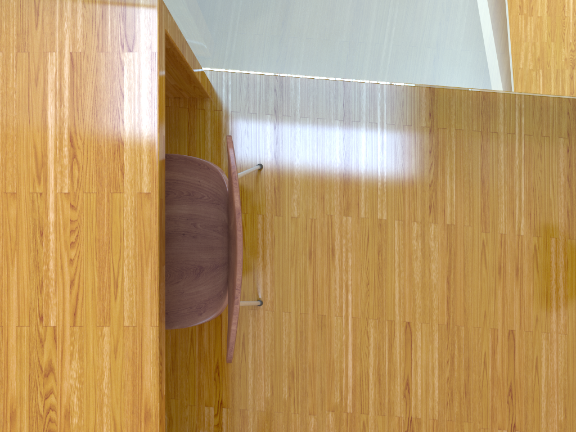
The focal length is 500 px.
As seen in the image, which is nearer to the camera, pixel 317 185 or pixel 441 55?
pixel 441 55

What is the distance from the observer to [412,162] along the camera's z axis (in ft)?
4.94

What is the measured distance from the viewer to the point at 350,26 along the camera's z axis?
1081mm

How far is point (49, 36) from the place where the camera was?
0.90m

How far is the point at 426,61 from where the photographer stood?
1.27m

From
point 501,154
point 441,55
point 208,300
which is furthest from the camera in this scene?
point 501,154

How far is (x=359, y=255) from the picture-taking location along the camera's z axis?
1504mm

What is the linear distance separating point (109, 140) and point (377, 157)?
846 millimetres

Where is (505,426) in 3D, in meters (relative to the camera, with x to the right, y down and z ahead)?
(0.66, 0.64, 1.50)

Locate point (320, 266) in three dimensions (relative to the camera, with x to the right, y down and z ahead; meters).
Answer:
(0.10, 0.15, 1.50)

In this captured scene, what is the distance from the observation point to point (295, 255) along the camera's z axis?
150 centimetres

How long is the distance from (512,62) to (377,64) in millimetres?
332

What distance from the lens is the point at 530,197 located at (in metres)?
1.50

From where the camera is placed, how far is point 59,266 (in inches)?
35.4

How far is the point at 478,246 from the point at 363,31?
758 mm

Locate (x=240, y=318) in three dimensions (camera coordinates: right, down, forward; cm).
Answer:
(-14, 31, 150)

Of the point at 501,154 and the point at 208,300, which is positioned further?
the point at 501,154

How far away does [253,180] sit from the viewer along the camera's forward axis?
4.94 ft

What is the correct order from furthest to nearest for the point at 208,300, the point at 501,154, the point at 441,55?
the point at 501,154
the point at 441,55
the point at 208,300

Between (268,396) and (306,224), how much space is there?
0.53 metres

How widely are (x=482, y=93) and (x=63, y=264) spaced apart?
1.25 m

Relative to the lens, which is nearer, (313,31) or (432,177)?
(313,31)

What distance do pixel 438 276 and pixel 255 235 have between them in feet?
1.86
